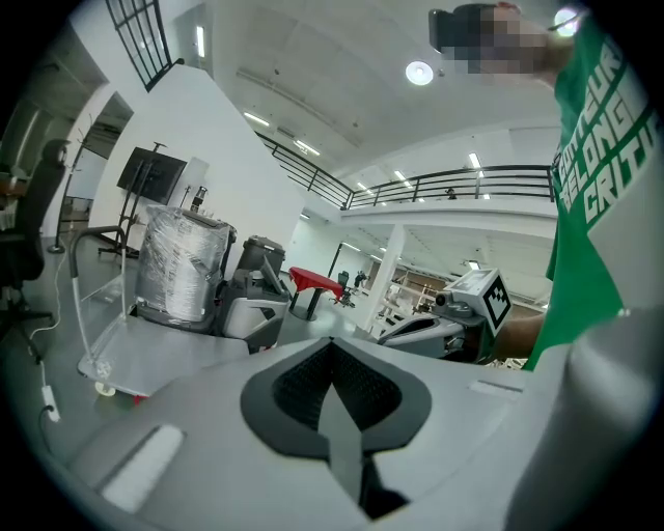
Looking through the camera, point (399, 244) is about 117 in away.
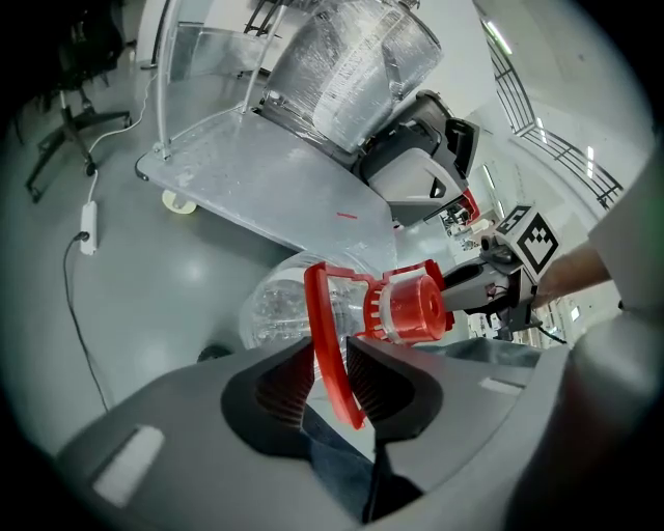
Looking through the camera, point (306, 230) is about 19 in away.
